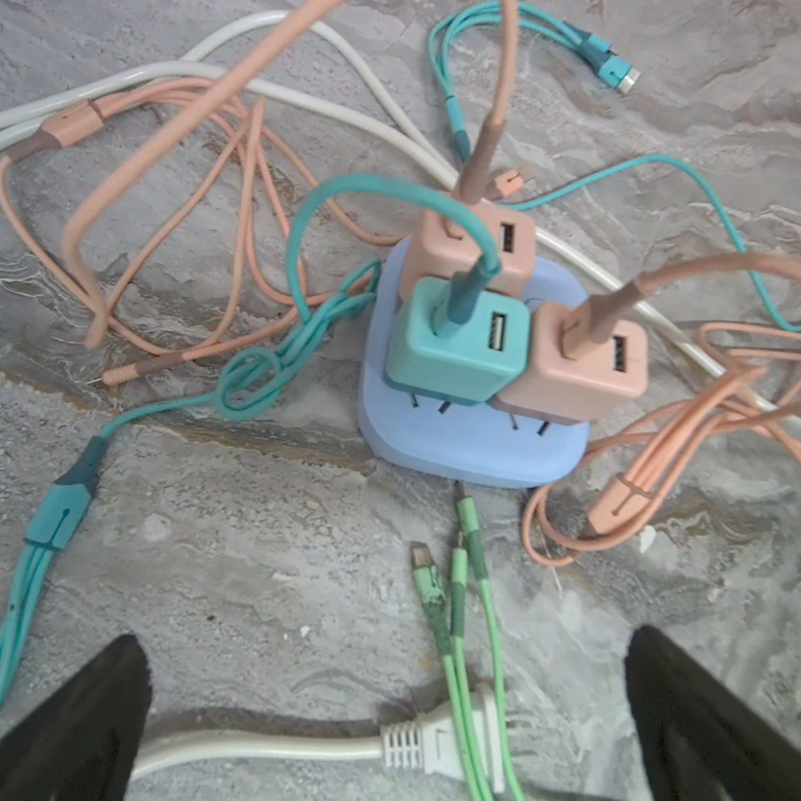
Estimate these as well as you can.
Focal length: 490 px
1. Should the gripper move to the right or to the left in order to pull away from the teal plug near (456, 344)?
left
2. Which vertical image direction gets the gripper lined up with the teal plug near (456, 344)?
up
3. which way should the gripper go, right or left, to give the blue socket near (472, 450) more room?
left
